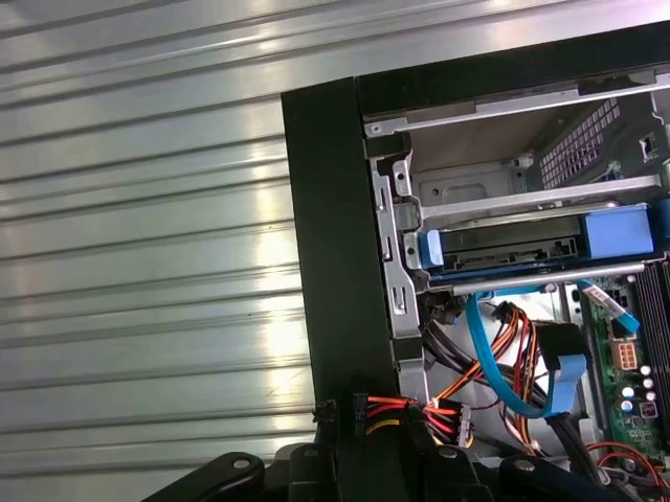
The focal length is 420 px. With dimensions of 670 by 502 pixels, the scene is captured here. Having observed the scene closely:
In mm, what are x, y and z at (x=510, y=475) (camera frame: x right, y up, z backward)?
(42, -52, -97)

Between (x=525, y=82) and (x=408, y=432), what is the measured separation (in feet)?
0.510

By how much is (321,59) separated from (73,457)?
438 millimetres

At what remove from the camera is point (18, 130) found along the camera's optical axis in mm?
423

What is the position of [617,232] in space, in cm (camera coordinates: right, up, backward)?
(12.9, 1.1, -18.7)

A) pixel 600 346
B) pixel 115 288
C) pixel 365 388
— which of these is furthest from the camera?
pixel 115 288

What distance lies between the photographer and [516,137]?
0.979ft

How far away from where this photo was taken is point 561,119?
0.885 ft

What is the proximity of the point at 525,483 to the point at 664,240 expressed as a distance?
0.152 metres

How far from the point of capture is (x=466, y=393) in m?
0.335

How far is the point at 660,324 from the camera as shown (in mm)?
304

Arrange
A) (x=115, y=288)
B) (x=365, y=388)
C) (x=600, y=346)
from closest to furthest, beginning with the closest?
1. (x=365, y=388)
2. (x=600, y=346)
3. (x=115, y=288)

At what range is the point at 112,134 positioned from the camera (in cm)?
40.8

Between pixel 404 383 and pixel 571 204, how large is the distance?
0.118 meters

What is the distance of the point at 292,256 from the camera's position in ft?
1.226

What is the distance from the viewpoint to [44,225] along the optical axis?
1.347ft

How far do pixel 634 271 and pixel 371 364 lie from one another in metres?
0.135

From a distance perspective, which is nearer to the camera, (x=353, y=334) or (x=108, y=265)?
(x=353, y=334)

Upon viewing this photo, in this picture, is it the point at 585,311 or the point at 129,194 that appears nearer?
the point at 585,311

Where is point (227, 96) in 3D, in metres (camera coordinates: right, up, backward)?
(-0.102, 0.153, -0.395)

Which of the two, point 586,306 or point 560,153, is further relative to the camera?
point 586,306

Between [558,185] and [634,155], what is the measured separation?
0.297ft

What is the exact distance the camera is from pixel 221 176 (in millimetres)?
390
